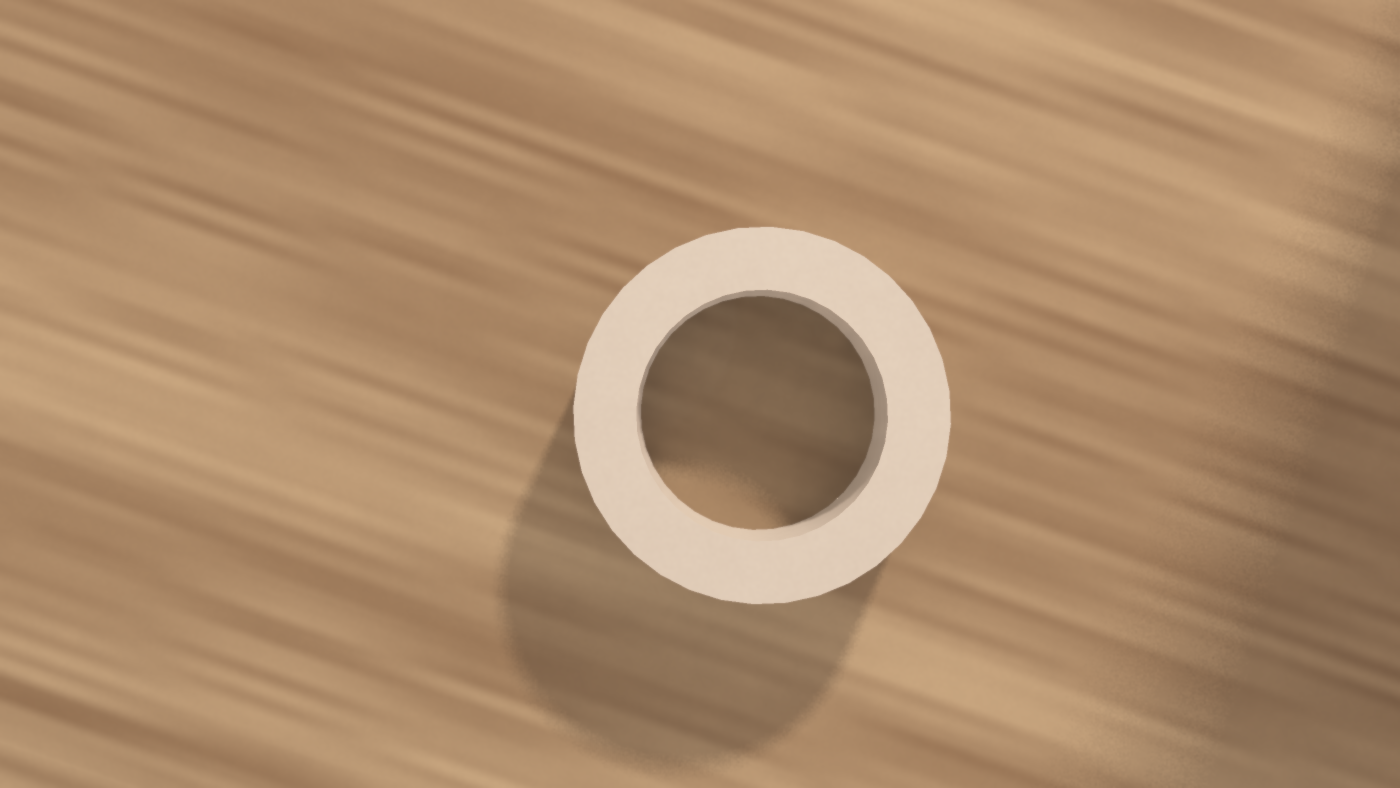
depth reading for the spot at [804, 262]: 25.0 cm.
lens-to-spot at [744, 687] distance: 26.9 cm.
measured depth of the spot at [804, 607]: 26.9 cm.
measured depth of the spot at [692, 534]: 25.0 cm.
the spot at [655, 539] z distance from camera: 25.0 cm.
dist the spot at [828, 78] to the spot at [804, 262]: 3.3 cm.
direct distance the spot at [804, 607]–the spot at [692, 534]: 2.7 cm.
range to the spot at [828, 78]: 26.8 cm.
